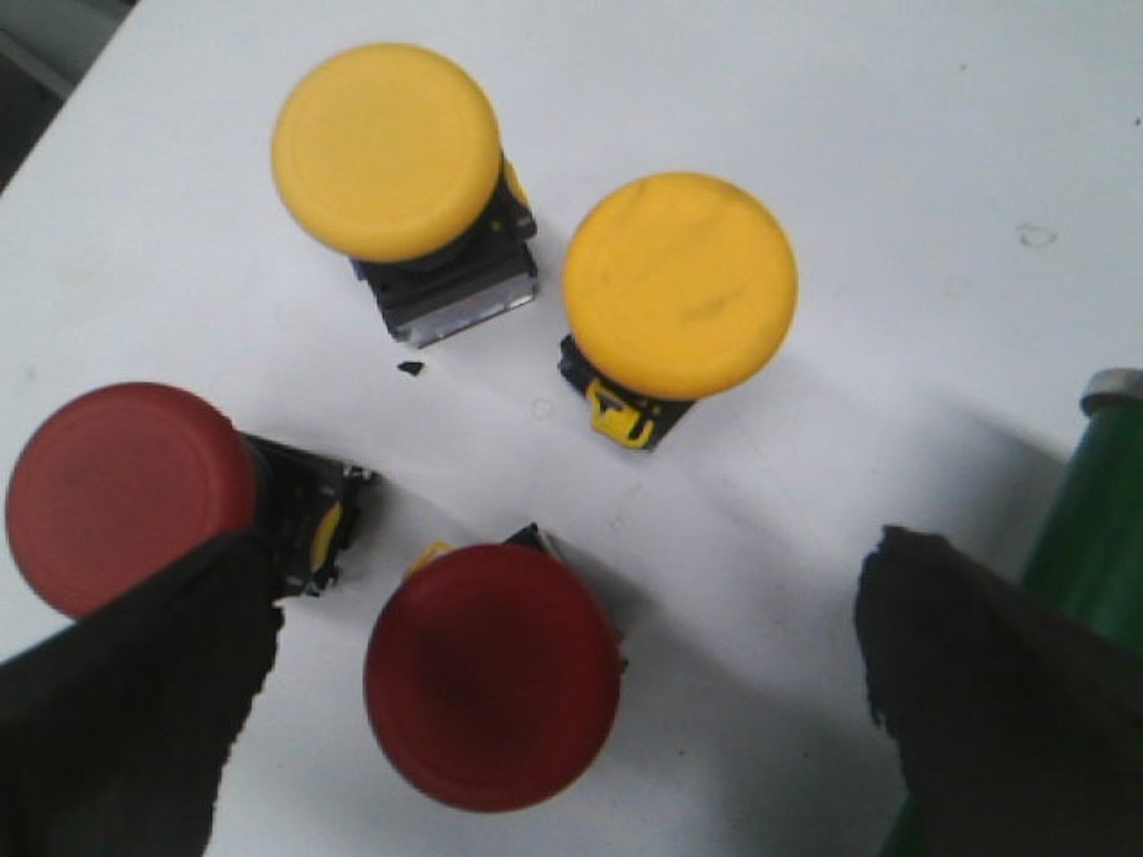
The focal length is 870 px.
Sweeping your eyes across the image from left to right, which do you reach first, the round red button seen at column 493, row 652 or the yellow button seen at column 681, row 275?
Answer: the round red button
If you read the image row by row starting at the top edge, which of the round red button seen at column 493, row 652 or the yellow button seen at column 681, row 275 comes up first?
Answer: the yellow button
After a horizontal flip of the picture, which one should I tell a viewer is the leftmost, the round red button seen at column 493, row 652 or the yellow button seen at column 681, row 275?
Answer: the yellow button
